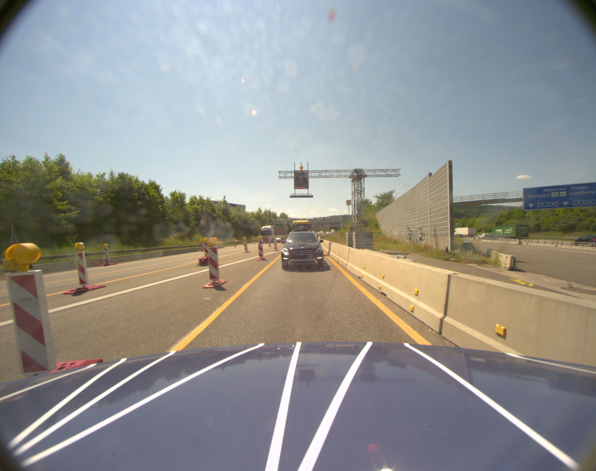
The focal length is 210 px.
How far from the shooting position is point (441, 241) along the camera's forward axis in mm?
14143

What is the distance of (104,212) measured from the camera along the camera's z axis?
27.8 m

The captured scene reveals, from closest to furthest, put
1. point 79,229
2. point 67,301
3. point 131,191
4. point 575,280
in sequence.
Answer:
1. point 67,301
2. point 575,280
3. point 79,229
4. point 131,191

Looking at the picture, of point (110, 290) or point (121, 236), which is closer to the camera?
point (110, 290)

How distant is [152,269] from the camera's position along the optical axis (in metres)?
12.1

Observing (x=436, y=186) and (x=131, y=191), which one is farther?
(x=131, y=191)

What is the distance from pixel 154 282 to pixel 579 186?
5324 cm

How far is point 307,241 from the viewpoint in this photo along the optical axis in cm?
1155

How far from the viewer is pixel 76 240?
23.6 meters

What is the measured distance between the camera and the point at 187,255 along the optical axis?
73.4ft

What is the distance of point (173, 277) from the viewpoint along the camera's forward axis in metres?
9.11

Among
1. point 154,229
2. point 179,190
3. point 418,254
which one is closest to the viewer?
point 418,254

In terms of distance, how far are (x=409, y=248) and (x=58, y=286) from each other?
68.7 feet

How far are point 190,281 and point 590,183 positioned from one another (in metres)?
52.7

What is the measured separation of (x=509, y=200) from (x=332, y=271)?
4263 centimetres

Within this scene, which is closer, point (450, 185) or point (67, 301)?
point (67, 301)

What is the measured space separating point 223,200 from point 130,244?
108ft

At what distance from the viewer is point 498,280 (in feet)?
22.6

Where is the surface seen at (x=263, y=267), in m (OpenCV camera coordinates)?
(-1.89, 1.55, 11.11)

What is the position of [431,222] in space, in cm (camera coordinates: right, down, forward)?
(1027, -120, 1631)

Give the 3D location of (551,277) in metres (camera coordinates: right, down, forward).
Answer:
(9.02, 1.39, 7.46)

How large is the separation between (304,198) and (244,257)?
7.22m

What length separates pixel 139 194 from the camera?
106ft
